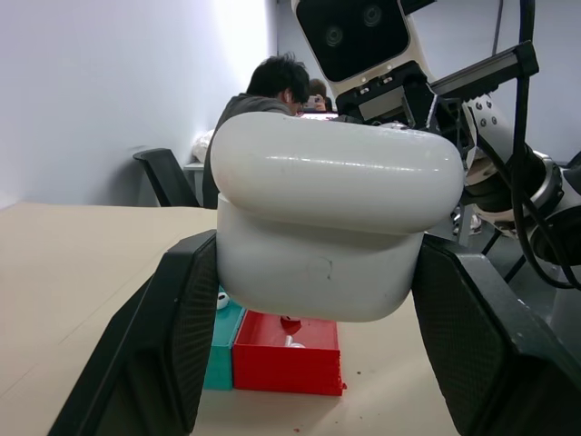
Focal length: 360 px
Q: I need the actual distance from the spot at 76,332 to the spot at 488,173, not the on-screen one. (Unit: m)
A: 0.371
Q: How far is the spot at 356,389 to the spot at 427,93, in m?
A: 0.210
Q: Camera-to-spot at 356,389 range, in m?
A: 0.259
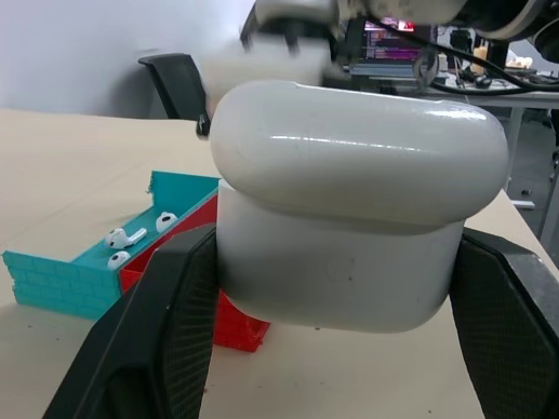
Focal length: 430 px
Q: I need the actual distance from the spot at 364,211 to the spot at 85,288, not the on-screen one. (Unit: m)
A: 0.219
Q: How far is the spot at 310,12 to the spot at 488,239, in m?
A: 0.183
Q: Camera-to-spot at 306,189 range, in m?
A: 0.074
